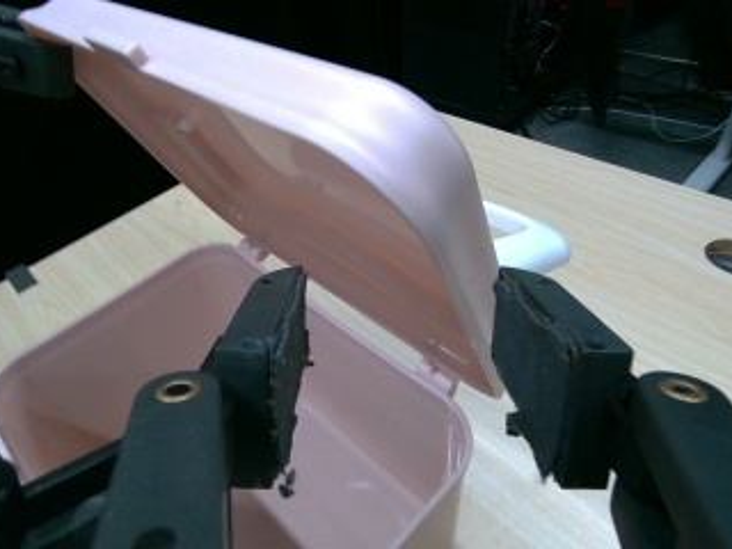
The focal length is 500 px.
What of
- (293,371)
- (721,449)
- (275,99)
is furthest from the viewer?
(275,99)

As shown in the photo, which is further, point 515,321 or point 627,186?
point 627,186

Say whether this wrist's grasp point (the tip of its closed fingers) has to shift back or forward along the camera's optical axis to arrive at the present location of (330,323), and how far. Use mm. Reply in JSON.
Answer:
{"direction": "forward", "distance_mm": 158}

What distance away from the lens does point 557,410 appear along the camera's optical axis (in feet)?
0.25

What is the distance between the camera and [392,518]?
0.31 meters

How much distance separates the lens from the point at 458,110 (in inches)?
69.62

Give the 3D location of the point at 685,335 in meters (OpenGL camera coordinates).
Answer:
(0.248, -0.047, -0.388)

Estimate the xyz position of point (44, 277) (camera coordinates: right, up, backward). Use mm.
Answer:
(-338, -4, -514)

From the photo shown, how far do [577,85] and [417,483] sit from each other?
6.762 feet

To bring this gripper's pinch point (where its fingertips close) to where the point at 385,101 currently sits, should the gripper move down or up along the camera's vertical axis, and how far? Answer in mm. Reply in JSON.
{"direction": "up", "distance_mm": 48}

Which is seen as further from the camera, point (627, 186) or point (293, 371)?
point (627, 186)

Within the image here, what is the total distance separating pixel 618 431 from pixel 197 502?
2.29 inches

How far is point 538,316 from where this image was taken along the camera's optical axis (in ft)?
0.27

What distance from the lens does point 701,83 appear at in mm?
1861

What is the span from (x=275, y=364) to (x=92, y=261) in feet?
1.75

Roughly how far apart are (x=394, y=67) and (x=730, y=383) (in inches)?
63.41

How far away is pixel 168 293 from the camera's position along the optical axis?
317 millimetres

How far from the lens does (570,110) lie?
1.87 metres

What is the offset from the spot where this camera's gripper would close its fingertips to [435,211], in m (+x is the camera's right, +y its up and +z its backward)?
(0.010, 0.021, -0.007)

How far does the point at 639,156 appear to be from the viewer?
5.390ft

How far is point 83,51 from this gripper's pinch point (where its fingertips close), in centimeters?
19.2

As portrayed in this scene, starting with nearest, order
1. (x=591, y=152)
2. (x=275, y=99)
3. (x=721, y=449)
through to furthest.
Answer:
(x=721, y=449) → (x=275, y=99) → (x=591, y=152)

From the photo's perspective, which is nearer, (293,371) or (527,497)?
(293,371)

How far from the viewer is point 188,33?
0.16 metres

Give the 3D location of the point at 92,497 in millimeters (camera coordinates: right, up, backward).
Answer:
(-35, -29, -63)

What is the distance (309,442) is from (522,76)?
5.976 ft

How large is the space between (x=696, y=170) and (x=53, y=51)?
5.722 feet
